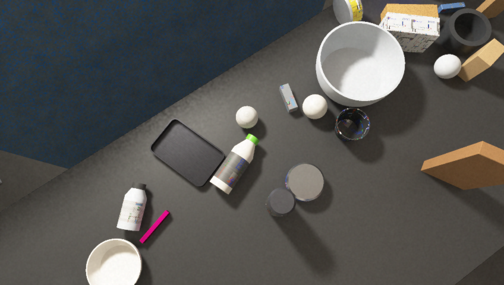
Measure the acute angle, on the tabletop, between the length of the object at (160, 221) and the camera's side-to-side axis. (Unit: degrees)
51
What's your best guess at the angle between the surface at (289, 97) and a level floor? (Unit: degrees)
1
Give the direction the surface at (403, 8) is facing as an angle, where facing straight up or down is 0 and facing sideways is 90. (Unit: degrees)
0
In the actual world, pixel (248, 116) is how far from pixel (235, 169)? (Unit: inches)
4.9
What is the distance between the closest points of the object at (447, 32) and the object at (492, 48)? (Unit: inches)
0.3
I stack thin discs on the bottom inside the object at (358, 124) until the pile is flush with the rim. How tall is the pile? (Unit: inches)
2.1
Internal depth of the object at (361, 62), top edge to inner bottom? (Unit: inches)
3.2
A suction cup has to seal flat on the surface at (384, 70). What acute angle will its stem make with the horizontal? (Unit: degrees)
22
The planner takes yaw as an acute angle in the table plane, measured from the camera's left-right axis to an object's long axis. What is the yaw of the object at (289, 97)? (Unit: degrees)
70
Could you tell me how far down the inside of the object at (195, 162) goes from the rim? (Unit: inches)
0.5
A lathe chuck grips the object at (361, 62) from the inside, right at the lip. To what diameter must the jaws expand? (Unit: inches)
7.2
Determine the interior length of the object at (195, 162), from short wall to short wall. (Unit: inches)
5.9
